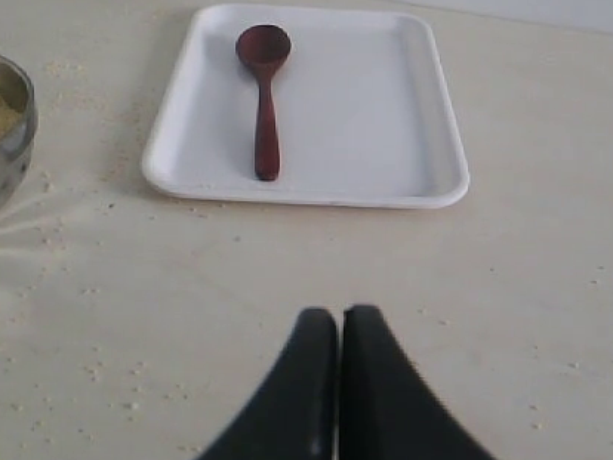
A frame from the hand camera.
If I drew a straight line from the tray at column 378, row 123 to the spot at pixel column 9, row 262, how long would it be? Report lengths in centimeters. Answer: about 24.2 centimeters
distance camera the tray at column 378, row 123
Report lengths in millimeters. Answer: about 490 millimeters
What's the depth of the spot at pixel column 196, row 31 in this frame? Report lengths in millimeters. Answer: about 560 millimeters
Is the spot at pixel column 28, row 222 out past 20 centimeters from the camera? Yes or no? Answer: yes
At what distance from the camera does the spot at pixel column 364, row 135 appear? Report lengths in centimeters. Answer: about 47.9 centimeters
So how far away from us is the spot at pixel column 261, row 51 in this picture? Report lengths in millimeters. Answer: about 537 millimeters
